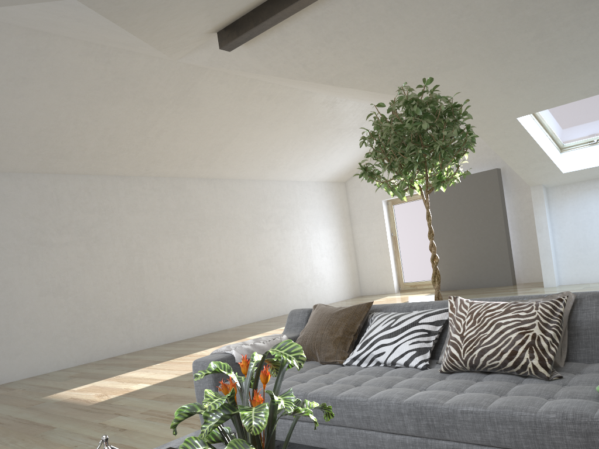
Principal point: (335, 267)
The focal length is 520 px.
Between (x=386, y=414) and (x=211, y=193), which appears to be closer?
(x=386, y=414)

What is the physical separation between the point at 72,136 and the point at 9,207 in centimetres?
129

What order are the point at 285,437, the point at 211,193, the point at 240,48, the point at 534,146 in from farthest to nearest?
the point at 211,193
the point at 534,146
the point at 240,48
the point at 285,437

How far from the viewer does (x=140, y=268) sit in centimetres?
830

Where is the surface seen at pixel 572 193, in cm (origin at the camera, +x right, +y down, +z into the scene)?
(387, -121, 849)

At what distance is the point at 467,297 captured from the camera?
8980mm

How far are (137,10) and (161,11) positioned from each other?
305 mm

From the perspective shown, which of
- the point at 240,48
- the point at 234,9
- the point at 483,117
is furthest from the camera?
the point at 483,117

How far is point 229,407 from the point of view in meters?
1.25

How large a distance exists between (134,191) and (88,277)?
5.22 ft

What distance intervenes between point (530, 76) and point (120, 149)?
18.5 feet

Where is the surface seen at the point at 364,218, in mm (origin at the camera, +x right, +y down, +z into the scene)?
(679, -1165, 12285)

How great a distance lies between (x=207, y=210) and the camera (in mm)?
9407

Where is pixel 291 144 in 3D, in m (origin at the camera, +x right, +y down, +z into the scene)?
(-0.81, -2.29, 9.62)

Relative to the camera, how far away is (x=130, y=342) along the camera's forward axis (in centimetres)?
806

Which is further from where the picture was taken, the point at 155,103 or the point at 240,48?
the point at 155,103

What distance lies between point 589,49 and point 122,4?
460 cm

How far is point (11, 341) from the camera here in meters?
6.83

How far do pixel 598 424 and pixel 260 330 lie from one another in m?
7.29

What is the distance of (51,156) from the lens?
7068mm

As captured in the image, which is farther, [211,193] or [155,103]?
[211,193]

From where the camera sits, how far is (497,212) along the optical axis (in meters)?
9.87

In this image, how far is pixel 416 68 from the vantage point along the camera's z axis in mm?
6068
